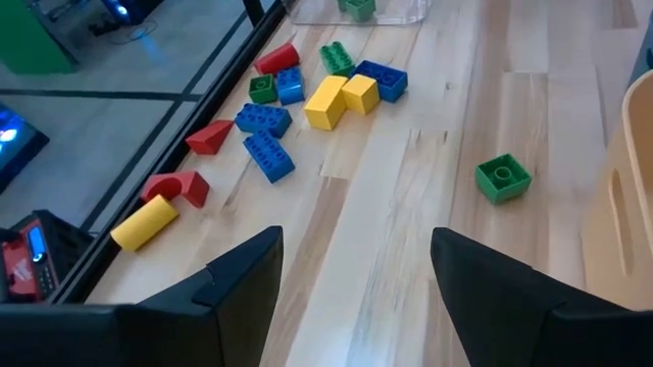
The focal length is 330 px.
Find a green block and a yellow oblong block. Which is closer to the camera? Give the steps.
Green block: at (504, 178), depth ≈ 27.2 cm
Yellow oblong block: at (148, 220), depth ≈ 33.9 cm
Compare the depths: 27.2 < 33.9
Closer: green block
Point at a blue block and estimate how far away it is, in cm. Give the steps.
Position in the image: (270, 157)
Opposite edges: (257, 163), (280, 146)
Size in the image = √((280 - 257)² + (163 - 146)²) = 29 px
True size ≈ 3.1 cm
Distance = focal length · true size / size in the image = 330 · 3.1 / 29 = 35.3 cm
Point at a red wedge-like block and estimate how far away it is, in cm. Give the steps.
Position in the image: (205, 142)
Opposite edges: (193, 150), (229, 129)
Size in the image = √((229 - 193)² + (150 - 129)²) = 42 px
True size ≈ 5.2 cm
Distance = focal length · true size / size in the image = 330 · 5.2 / 42 = 40.9 cm
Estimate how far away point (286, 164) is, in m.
0.352
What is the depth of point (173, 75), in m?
2.286
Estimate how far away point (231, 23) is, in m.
2.550
